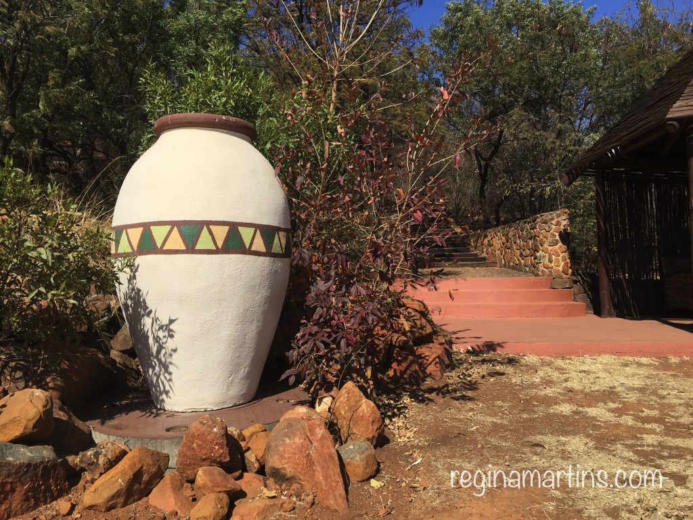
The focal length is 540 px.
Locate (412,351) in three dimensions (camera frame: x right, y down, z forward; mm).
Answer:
(586, 814, 4762)

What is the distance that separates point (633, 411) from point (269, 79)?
4372 millimetres

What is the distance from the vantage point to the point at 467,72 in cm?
381

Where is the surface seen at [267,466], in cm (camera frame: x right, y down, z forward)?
(-42, 109, 283)

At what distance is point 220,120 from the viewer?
376 cm

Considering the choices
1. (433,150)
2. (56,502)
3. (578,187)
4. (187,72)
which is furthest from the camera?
(578,187)

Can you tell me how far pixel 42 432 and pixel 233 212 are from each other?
1596mm

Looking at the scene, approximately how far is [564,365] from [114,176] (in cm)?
899

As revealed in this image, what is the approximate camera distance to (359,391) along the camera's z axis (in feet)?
11.2

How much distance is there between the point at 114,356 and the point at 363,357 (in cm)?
202

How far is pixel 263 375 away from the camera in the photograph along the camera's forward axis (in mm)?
4570

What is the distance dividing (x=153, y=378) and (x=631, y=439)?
3.11 metres

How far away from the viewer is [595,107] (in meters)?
14.3

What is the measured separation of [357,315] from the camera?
11.2 feet

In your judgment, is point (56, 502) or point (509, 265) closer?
point (56, 502)

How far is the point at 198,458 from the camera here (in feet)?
9.00

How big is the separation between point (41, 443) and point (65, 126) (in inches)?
333

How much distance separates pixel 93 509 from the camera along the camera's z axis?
8.46 feet

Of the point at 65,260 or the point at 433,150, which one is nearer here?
the point at 65,260

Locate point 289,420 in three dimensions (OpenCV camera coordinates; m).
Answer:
(-0.31, 0.88, 2.95)

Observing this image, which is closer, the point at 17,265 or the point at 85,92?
the point at 17,265

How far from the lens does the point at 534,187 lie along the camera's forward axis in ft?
45.3

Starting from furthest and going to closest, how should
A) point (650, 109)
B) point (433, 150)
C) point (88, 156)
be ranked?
point (88, 156), point (650, 109), point (433, 150)
